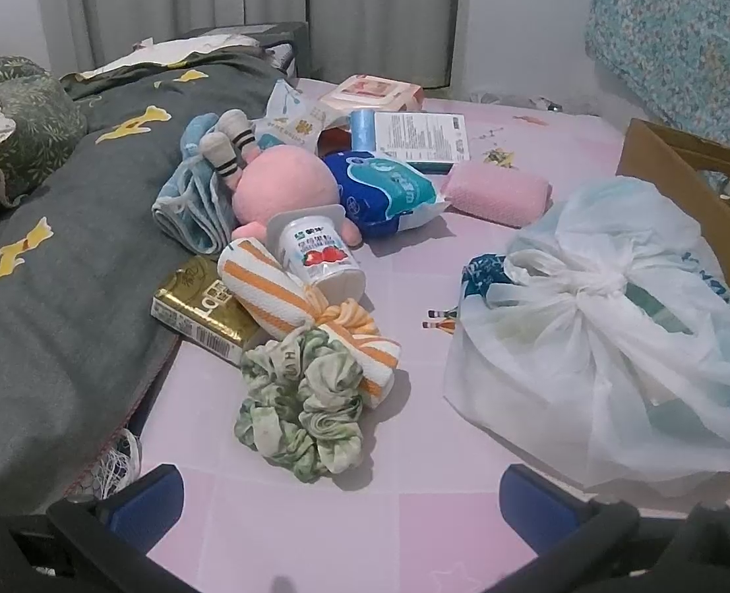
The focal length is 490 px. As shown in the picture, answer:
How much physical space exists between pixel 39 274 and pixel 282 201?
7.63 inches

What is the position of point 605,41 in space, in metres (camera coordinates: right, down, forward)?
(1.012, -1.106, 1.705)

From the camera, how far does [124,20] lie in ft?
7.426

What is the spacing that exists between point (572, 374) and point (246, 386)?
0.199m

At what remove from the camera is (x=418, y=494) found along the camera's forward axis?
0.257m

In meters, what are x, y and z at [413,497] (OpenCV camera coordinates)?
(0.028, 0.110, 0.256)

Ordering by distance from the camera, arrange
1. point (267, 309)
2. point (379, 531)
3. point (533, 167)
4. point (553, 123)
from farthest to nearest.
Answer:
1. point (553, 123)
2. point (533, 167)
3. point (267, 309)
4. point (379, 531)

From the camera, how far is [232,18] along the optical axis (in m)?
2.258

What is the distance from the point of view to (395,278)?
16.01 inches

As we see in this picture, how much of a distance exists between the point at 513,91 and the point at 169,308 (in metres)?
2.245

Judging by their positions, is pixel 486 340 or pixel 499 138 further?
pixel 499 138

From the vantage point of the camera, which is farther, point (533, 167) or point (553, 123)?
point (553, 123)

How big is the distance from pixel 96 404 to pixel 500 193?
40.4 centimetres

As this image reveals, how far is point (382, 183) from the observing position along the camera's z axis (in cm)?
43.4

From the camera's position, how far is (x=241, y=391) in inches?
11.97

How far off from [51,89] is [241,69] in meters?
0.281

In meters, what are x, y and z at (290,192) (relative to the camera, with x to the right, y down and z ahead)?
(-0.059, -0.084, 0.386)

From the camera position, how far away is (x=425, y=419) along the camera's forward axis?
29.9 cm

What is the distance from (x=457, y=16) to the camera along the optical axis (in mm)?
2096

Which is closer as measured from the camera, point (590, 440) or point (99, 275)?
point (590, 440)

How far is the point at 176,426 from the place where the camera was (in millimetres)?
278

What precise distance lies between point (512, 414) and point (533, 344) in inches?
1.68

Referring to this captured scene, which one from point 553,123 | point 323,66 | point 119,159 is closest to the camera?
point 119,159
